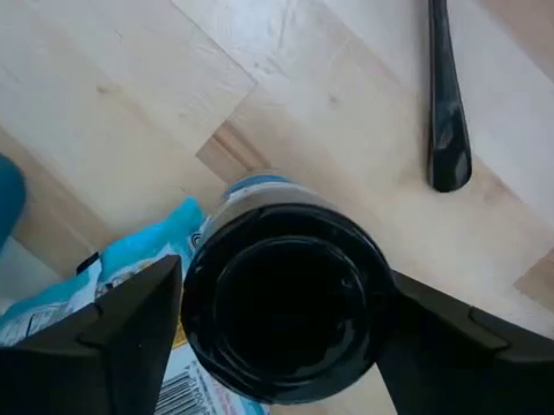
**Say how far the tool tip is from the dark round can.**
The dark round can sits 3.2cm from the gripper's fingertips.

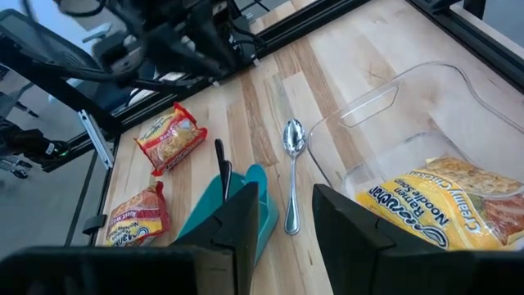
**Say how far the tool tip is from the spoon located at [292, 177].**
The spoon located at [292, 177] sits 29.5cm from the gripper's fingertips.

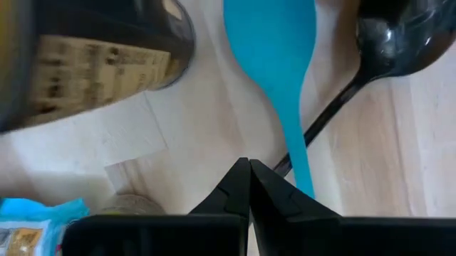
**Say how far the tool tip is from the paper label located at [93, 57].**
The paper label located at [93, 57] sits 7.9cm from the gripper's fingertips.

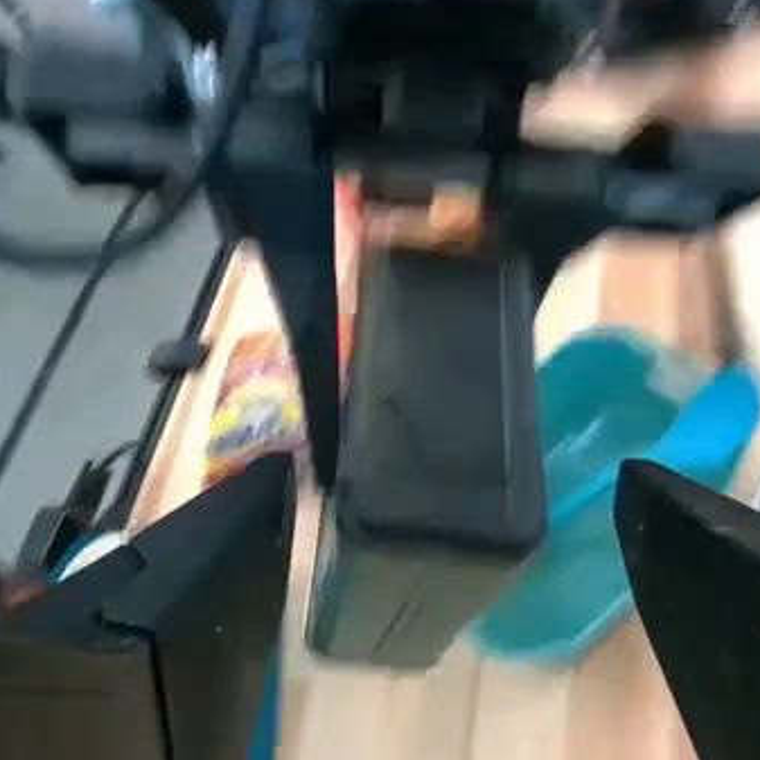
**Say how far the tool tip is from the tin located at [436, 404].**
The tin located at [436, 404] sits 1.3cm from the gripper's fingertips.

